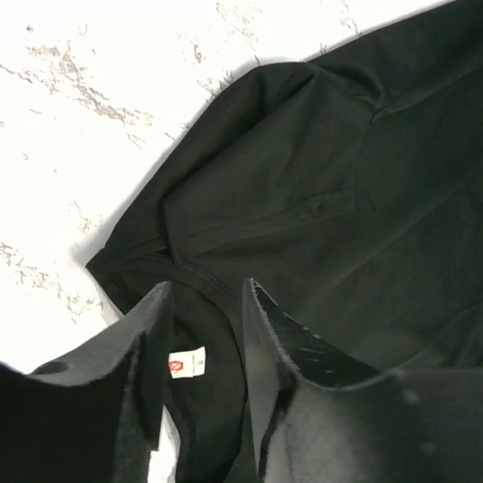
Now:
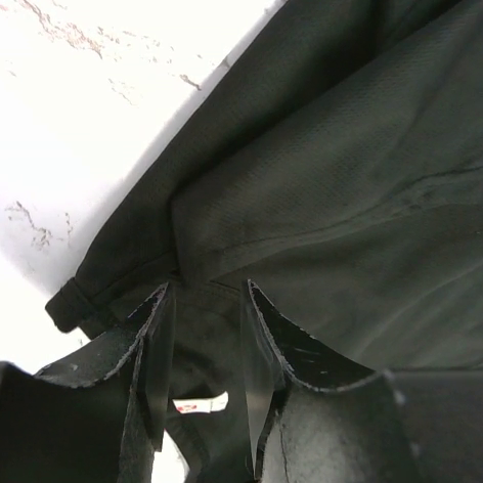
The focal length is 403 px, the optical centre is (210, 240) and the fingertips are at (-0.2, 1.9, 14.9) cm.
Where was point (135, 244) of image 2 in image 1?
[139, 229]
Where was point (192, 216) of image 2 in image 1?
[175, 211]
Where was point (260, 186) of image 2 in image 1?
[212, 192]
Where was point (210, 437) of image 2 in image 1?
[195, 404]
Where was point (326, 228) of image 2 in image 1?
[257, 222]
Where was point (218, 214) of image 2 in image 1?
[190, 210]
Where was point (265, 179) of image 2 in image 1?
[214, 186]
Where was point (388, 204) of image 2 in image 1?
[295, 210]
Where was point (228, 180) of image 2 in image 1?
[193, 187]
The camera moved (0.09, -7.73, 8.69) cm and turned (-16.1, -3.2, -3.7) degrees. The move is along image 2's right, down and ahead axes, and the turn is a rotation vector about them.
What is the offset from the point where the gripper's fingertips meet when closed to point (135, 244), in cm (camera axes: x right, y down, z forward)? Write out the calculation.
In image 1: (139, 229)
Lens distortion: small
Corrected for the turn = (139, 229) rotated by (16.1, 3.2, 3.7) degrees = (164, 108)
Parallax in y = 108 − 244 = -136 px
Pixels from centre = 108 − 240 = -132 px
Depth = (focal length × move down − pixels from centre × move ahead) ÷ parallax = (403 × (-7.73) − (-132) × 8.69) ÷ (-136) = (-3115.19 − (-1147.08)) ÷ (-136) = -1968.11 ÷ (-136) = 14.5 cm
Right of the camera = (x − centre x) × depth ÷ focal length = (135 − 210) × 14.5 ÷ 403 = -2.7 cm
Down from the camera = (y − centre y) × depth ÷ focal length = (244 − 240) × 14.5 ÷ 403 = 0.1 cm
Offset = (right, down, depth) − fingertips = (-2.7, 0.1, 14.5) − (-0.2, 1.9, 14.9) = (-2.5, -1.8, -0.4) cm
Would the fingertips close on that exact spot? maybe
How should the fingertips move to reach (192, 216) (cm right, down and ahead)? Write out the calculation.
In image 1: (175, 211)
Lens distortion: small
Corrected for the turn = (175, 211) rotated by (16.1, 3.2, 3.7) degrees = (202, 90)
Parallax in y = 90 − 216 = -126 px
Pixels from centre = 90 − 240 = -150 px
Depth = (focal length × move down − pixels from centre × move ahead) ÷ parallax = (403 × (-7.73) − (-150) × 8.69) ÷ (-126) = (-3115.19 − (-1303.5)) ÷ (-126) = -1811.69 ÷ (-126) = 14.4 cm
Right of the camera = (x − centre x) × depth ÷ focal length = (192 − 210) × 14.4 ÷ 403 = -0.6 cm
Down from the camera = (y − centre y) × depth ÷ focal length = (216 − 240) × 14.4 ÷ 403 = -0.9 cm
Offset = (right, down, depth) − fingertips = (-0.6, -0.9, 14.4) − (-0.2, 1.9, 14.9) = (-0.4, -2.8, -0.5) cm
Would the fingertips close on that exact spot? no
